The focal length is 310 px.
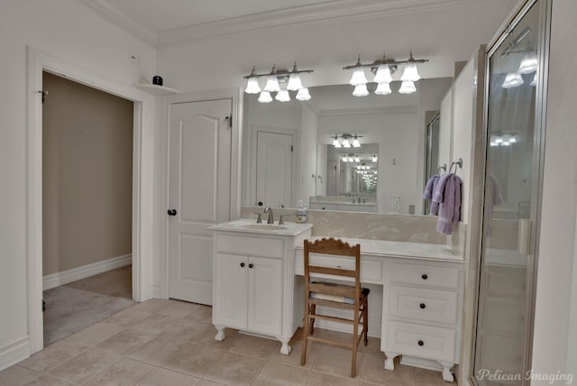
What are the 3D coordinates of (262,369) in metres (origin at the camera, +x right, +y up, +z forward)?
(-0.18, -1.21, 2.09)

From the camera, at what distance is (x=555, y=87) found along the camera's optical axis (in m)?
1.00

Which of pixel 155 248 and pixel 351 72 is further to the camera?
pixel 155 248

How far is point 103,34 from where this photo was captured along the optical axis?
8.72 feet

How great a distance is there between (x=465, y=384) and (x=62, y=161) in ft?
14.4

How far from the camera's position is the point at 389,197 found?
8.47ft

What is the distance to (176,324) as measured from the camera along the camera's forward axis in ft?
8.86

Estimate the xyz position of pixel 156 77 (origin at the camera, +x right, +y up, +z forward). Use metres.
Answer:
(-1.31, 1.15, 3.03)

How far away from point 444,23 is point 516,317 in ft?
6.92

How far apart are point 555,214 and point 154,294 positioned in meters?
3.41

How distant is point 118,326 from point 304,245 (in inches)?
72.5

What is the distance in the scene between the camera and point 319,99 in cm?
277

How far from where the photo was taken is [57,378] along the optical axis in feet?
6.34

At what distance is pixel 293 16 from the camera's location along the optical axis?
8.71ft

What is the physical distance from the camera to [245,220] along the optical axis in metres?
2.85

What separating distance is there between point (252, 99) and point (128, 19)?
1331 millimetres

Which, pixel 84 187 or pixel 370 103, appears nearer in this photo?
pixel 370 103

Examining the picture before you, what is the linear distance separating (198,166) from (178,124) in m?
0.50

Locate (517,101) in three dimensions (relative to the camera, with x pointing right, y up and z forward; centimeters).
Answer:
(103, 41, 138)

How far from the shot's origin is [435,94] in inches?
97.7

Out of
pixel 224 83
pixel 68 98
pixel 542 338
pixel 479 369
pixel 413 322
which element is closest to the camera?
pixel 542 338

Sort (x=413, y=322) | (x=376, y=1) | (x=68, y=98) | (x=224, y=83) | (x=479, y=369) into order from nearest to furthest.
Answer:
(x=479, y=369) → (x=413, y=322) → (x=376, y=1) → (x=224, y=83) → (x=68, y=98)

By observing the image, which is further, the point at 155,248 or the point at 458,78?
the point at 155,248
